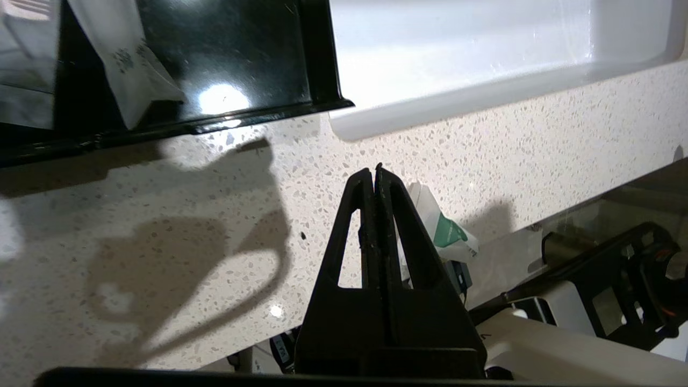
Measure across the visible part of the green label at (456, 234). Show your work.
Physical size ≈ 2.5 cm
Endpoints: (436, 229), (467, 237)
Size in pixels = √((467 − 436)² + (237 − 229)²) = 32 px
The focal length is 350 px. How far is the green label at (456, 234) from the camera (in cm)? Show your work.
Distance = focal length × physical size ÷ size in pixels = 350 × 2.5 ÷ 32 = 27.3 cm
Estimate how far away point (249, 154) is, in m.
0.230
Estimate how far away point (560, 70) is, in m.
0.482
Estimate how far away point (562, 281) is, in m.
0.459
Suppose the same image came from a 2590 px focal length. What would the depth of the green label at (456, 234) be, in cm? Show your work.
Distance = focal length × physical size ÷ size in pixels = 2590 × 2.5 ÷ 32 = 202.3 cm
